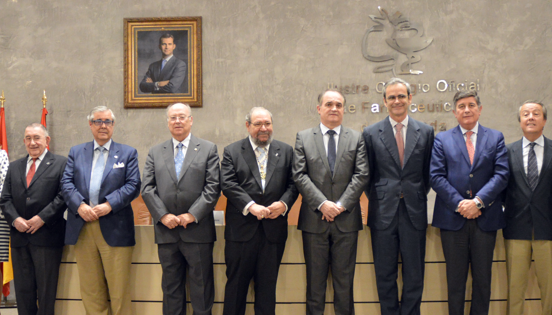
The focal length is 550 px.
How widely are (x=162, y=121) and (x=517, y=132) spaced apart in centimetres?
390

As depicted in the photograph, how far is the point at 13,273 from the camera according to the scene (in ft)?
13.7

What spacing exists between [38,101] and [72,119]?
448 mm

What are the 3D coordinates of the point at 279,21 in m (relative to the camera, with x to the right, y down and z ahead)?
(0.04, -1.54, 6.23)

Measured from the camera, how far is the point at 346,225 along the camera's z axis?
3355 mm

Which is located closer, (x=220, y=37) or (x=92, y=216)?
(x=92, y=216)

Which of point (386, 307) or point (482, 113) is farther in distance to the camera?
point (482, 113)

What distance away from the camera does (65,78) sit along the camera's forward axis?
6.21 meters

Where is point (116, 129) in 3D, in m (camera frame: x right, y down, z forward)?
(-1.80, -0.31, 6.17)

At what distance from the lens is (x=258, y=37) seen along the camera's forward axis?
20.5ft

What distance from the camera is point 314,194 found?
336 centimetres

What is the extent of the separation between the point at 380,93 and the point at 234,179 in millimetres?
3108

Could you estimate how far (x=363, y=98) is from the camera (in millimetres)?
6147

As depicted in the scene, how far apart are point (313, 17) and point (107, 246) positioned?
3728mm

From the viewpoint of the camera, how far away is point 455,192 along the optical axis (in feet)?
11.0

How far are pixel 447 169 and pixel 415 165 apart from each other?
0.21 metres

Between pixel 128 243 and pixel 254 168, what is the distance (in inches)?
37.5

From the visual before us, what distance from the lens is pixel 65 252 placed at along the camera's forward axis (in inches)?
148

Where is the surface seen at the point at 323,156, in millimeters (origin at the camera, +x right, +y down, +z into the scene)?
(299, -4, 3477)

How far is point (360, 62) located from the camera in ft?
20.3
